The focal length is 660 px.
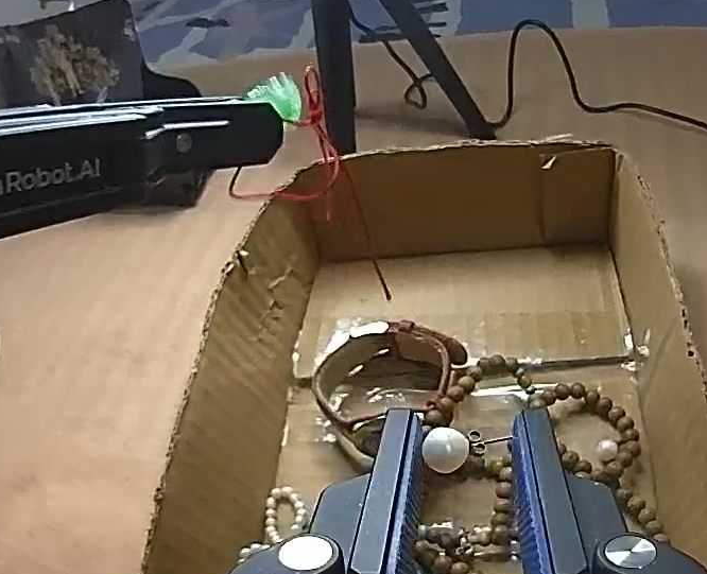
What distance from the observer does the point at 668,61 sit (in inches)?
16.99

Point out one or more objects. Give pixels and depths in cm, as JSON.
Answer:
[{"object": "cardboard box", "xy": [649, 233], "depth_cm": 24.1}, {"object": "wooden beads", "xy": [586, 415], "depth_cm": 24.9}]

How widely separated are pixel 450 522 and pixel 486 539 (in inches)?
0.78

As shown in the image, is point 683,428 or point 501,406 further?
point 501,406

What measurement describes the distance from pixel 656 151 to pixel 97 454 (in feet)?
1.184

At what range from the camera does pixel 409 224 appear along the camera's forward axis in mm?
328

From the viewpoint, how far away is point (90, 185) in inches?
4.66

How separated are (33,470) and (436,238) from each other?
0.247 meters

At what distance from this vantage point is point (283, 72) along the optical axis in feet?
1.788

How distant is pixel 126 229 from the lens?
437mm

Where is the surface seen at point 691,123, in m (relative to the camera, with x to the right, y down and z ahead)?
(0.216, -0.106, 0.373)

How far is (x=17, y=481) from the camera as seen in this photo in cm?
30.4

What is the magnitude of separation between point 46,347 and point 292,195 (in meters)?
0.189

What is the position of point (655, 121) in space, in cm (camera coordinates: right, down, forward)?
(19.5, -10.9, 38.5)

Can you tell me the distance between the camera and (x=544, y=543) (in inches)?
3.15

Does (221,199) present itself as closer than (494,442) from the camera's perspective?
No

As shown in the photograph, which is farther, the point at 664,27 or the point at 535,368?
the point at 664,27

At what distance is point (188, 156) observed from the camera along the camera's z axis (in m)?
0.158
